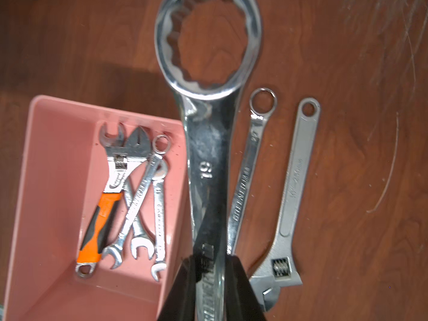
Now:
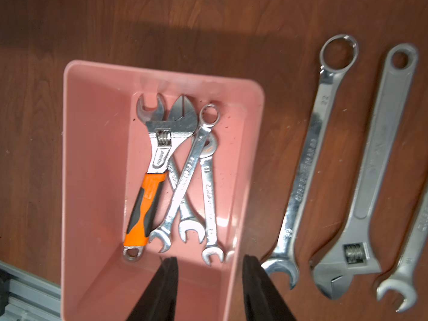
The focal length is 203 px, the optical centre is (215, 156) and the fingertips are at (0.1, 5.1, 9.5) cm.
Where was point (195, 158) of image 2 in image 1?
[148, 180]
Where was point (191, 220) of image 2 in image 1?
[142, 237]
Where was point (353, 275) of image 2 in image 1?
[280, 287]
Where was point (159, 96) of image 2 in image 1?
[120, 125]
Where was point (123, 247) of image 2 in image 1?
[76, 264]
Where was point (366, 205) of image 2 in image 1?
[289, 225]
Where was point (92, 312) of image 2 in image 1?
out of view
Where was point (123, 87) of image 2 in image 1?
[87, 117]
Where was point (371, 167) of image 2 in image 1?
[291, 192]
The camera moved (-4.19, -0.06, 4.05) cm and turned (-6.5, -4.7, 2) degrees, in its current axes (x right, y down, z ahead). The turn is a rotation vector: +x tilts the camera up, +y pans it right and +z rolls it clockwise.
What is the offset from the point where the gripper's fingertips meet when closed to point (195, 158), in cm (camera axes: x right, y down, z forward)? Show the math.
In image 1: (148, 180)
Lens distortion: small
Corrected for the turn = (148, 180) rotated by (6.5, 4.7, -2) degrees = (167, 159)
Shift in x = 167 - 195 = -28 px
Pixels from centre = 167 - 215 = -48 px
Depth = (focal length × move right - pixels from centre × move ahead) / shift = (203 × (-4.19) - (-48) × 4.05) / (-28) = (-850.57 - (-194.4)) / (-28) = -656.17 / (-28) = 23.4 cm
Right of the camera = (x - centre x) × depth / focal length = (195 - 215) × 23.4 / 203 = -2.3 cm
Down from the camera = (y - centre y) × depth / focal length = (158 - 156) × 23.4 / 203 = 0.2 cm
Offset = (right, down, depth) - fingertips = (-2.3, 0.2, 23.4) - (0.1, 5.1, 9.5) = (-2.4, -4.9, 13.9) cm
Is that point where the fingertips would close? no
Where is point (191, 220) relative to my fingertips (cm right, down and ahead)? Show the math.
In image 1: (142, 237)
Lens distortion: small
Corrected for the turn = (142, 237) rotated by (6.5, 4.7, -2) degrees = (165, 212)
Shift in x = 165 - 191 = -26 px
Pixels from centre = 165 - 215 = -50 px
Depth = (focal length × move right - pixels from centre × move ahead) / shift = (203 × (-4.19) - (-50) × 4.05) / (-26) = (-850.57 - (-202.5)) / (-26) = -648.07 / (-26) = 24.9 cm
Right of the camera ≈ -3.0 cm
Down from the camera ≈ 7.3 cm
Offset = (right, down, depth) - fingertips = (-3.0, 7.3, 24.9) - (0.1, 5.1, 9.5) = (-3.1, 2.2, 15.4) cm
Is that point where the fingertips would close? no
